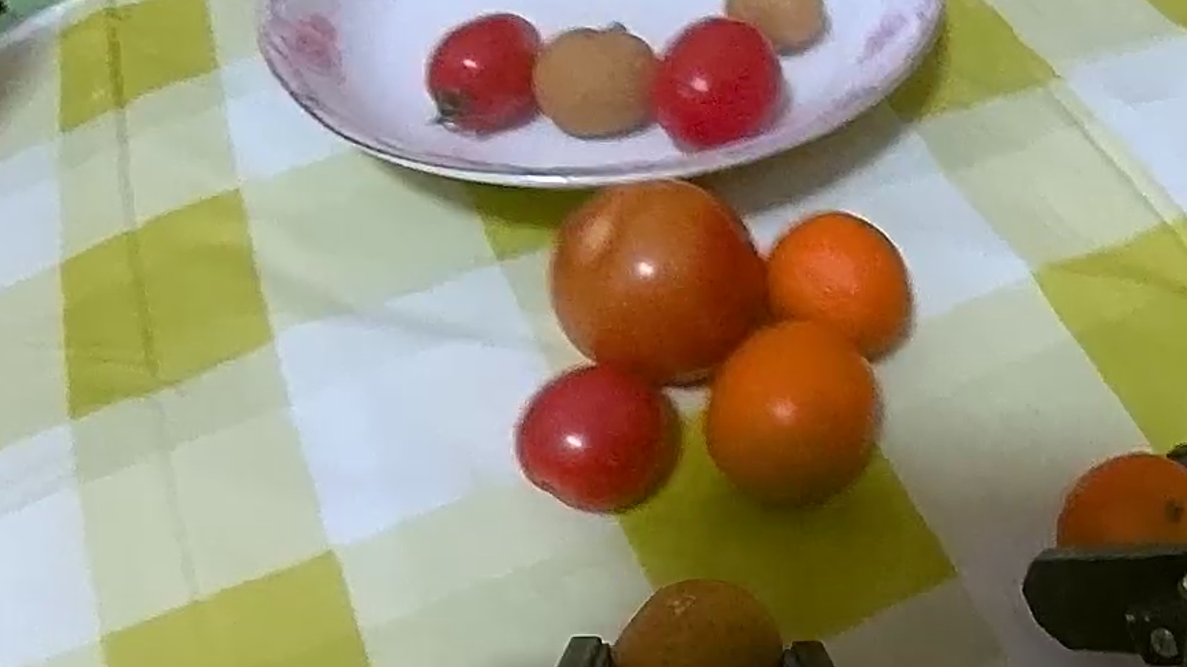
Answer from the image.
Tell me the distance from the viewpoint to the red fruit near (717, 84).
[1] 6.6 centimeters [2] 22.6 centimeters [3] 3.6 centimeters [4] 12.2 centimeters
[2]
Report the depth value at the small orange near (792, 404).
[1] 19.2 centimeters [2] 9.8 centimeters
[1]
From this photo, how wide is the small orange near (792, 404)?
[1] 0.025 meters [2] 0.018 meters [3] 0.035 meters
[3]
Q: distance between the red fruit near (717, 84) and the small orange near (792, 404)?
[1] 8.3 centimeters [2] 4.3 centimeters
[1]
